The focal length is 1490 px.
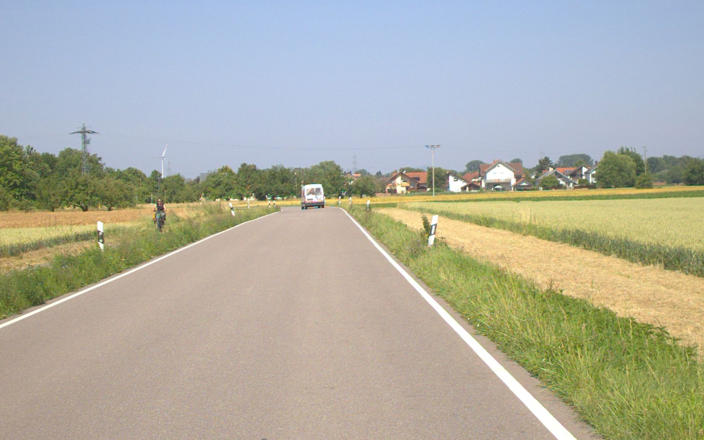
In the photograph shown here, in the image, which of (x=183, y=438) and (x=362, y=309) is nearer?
(x=183, y=438)

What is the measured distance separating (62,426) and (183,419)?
0.81 metres

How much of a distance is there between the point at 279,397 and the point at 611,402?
2540 mm

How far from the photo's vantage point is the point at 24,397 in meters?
11.6

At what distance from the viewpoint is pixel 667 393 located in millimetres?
9719

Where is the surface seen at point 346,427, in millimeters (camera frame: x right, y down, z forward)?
(-36, 1346, 9746)

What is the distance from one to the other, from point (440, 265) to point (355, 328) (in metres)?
9.78

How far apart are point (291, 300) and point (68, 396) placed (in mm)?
9075

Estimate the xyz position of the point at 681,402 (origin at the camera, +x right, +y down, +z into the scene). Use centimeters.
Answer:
(198, 109, 895)

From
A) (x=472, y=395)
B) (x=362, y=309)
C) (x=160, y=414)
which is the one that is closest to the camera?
(x=160, y=414)

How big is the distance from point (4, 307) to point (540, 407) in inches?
426

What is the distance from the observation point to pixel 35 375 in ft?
42.6

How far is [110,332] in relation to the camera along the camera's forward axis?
16959 mm

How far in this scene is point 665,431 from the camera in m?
8.42

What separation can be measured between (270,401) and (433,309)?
343 inches

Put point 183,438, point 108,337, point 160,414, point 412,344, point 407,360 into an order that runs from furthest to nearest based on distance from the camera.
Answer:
point 108,337 > point 412,344 > point 407,360 > point 160,414 > point 183,438

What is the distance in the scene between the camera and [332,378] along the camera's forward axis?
1215cm

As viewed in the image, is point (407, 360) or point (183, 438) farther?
point (407, 360)

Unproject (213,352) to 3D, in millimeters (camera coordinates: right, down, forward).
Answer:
(-1313, 1249, 14108)

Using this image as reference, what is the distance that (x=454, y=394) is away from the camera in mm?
11251

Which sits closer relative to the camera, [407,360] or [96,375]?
[96,375]

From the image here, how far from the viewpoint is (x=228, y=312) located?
18.9 meters

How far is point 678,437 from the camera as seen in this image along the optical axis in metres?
8.28
